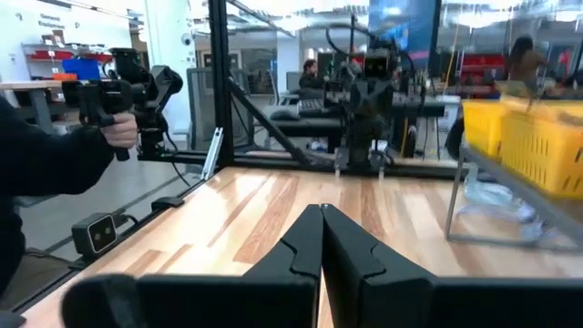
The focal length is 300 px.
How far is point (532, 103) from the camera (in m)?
0.247
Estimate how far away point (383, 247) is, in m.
0.070
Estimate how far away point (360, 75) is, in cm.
57.5
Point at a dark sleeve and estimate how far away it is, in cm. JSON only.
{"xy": [53, 164], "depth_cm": 54.5}
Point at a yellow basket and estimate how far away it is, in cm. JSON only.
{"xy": [485, 112], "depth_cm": 34.3}
